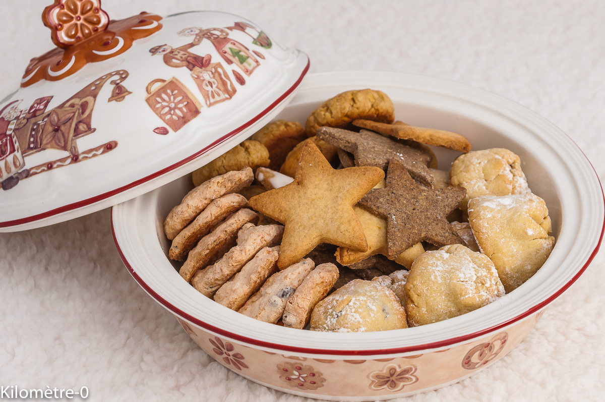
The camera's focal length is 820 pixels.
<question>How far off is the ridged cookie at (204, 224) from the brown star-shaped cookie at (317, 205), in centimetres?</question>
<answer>approximately 6.1 cm</answer>
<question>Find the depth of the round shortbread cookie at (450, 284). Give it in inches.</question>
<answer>approximately 15.9 in</answer>
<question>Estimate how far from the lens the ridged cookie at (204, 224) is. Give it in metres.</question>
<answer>approximately 0.435 m</answer>
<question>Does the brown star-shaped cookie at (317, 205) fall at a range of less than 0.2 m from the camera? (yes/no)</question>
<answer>no</answer>
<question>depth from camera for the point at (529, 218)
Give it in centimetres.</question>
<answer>approximately 43.6 cm</answer>
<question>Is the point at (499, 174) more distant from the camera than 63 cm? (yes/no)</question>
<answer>no</answer>
